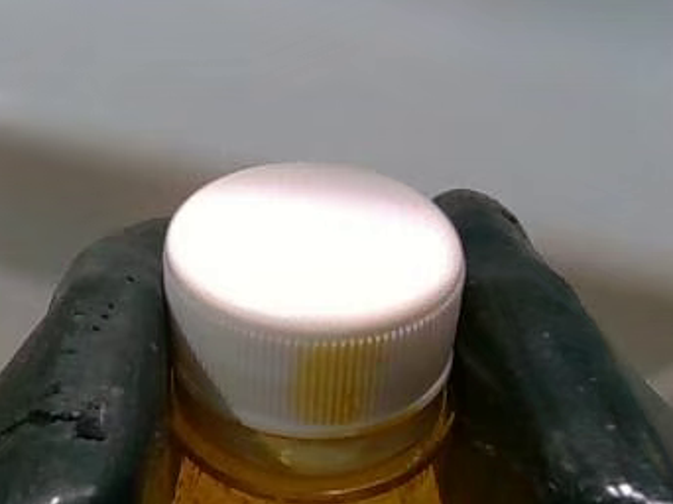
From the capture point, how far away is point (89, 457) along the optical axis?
0.058 m

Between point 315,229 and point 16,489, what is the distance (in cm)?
3.6

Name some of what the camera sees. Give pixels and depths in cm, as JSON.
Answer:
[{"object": "cap", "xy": [313, 270], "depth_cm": 7.2}]

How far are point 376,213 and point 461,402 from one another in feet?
0.064

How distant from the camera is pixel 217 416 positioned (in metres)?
0.074

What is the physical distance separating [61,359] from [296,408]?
21mm

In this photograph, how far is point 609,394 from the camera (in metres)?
0.065

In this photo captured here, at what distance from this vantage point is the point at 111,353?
65mm

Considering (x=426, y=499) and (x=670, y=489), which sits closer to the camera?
(x=670, y=489)

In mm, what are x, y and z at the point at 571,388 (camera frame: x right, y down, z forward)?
(18, 11, 65)

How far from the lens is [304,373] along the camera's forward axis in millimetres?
69

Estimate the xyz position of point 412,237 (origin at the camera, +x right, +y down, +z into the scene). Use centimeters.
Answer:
(0.7, -0.2, 7.6)

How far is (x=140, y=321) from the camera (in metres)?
0.069

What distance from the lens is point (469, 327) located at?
0.248ft

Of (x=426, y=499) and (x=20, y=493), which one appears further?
(x=426, y=499)

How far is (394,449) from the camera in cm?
7.5
